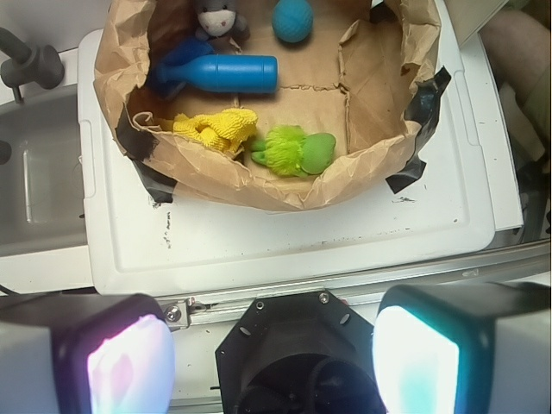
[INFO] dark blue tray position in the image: Not found.
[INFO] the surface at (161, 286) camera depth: 278 millimetres.
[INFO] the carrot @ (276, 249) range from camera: Not visible.
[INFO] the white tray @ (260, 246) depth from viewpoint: 279 millimetres.
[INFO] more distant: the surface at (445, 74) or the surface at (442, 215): The surface at (442, 215).
